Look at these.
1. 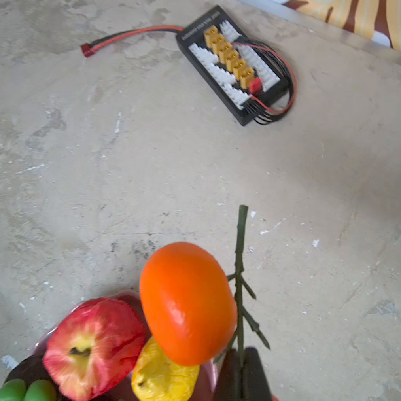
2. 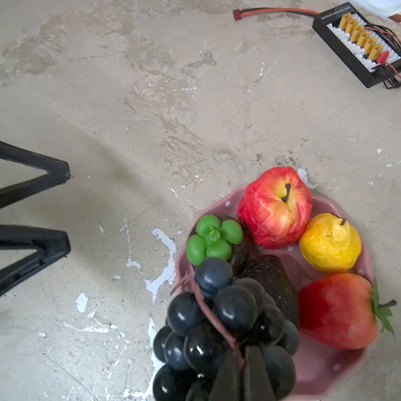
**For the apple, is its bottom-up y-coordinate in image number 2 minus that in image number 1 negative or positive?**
positive

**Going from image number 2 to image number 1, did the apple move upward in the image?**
no

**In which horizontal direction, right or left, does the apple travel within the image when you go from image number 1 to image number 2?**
right

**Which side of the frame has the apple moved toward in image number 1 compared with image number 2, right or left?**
left

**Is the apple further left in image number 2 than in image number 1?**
no

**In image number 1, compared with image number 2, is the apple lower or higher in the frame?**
lower

